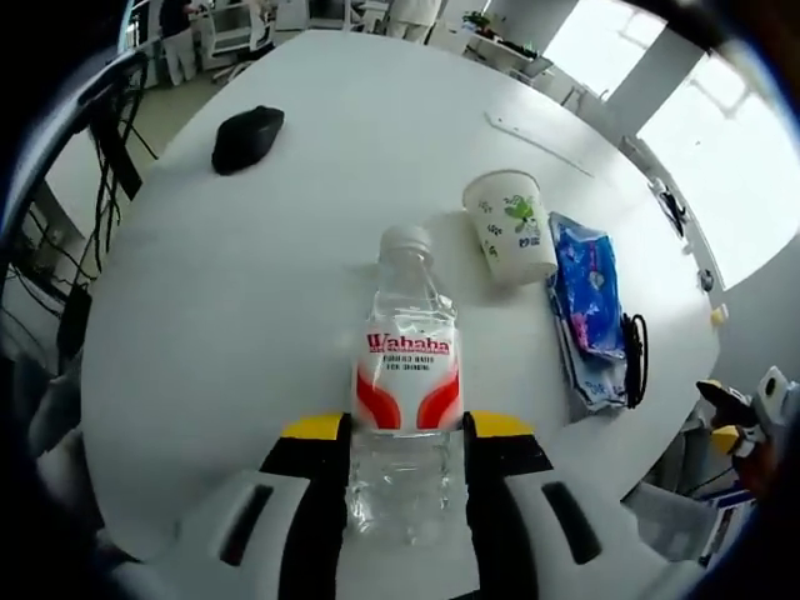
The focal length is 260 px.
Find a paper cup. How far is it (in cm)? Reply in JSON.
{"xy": [506, 211], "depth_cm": 17.9}
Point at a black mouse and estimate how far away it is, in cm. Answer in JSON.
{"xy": [245, 136], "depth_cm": 16.7}
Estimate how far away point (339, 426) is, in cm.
9.5
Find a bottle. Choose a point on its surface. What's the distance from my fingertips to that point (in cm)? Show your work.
Where the fingertips would meet: at (401, 399), depth ≈ 12.4 cm
Bottle: at (406, 390), depth ≈ 10.3 cm
Forward = object depth - fingertip depth = 10.3 - 12.4 = -2.1 cm
Right of the fingertips ≈ 0.3 cm
Down from the fingertips ≈ -1.2 cm
Straight-line distance = √(forward² + right² + down²) = √((-2.1)² + 0.3² + (-1.2)²) = 2.4 cm
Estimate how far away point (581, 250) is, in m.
0.23
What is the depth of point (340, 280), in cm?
17.4
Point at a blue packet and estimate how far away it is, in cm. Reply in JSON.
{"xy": [584, 286], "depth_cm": 21.8}
